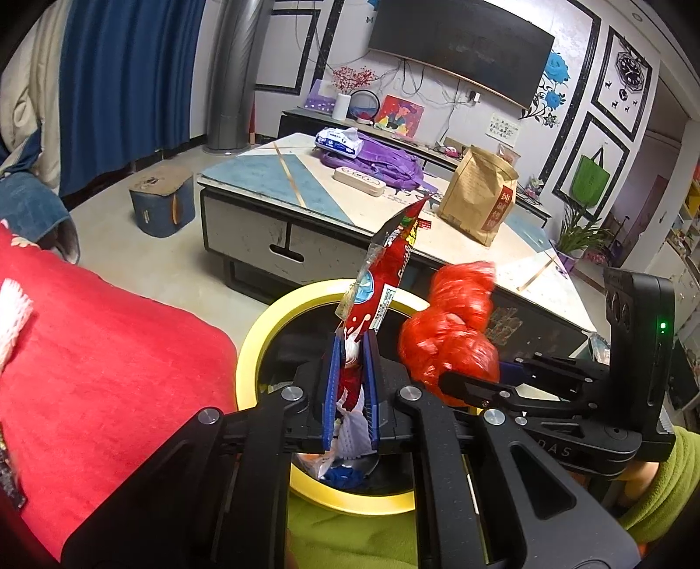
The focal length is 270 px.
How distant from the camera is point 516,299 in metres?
0.59

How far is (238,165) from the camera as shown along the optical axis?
733 mm

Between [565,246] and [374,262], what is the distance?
7.493 feet

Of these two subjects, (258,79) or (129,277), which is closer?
(129,277)

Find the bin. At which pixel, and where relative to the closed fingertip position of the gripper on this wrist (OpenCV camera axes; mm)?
[262,323], offset (-89, 11, 132)

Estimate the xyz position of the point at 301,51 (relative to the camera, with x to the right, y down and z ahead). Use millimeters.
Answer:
(-387, -1794, 1548)

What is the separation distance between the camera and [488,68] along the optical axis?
1236 mm

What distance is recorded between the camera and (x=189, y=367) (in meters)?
0.15

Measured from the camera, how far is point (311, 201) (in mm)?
650

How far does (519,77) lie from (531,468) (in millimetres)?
2162

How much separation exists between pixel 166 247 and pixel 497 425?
1.26 meters

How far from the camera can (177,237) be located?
104.4cm

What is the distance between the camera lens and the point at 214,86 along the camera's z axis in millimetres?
1516

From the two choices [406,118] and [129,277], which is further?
[406,118]

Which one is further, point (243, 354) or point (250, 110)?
point (250, 110)

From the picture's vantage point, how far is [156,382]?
13.0cm

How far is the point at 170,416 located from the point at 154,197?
1.12 meters

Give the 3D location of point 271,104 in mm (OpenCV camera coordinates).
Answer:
(-668, -1486, 1888)
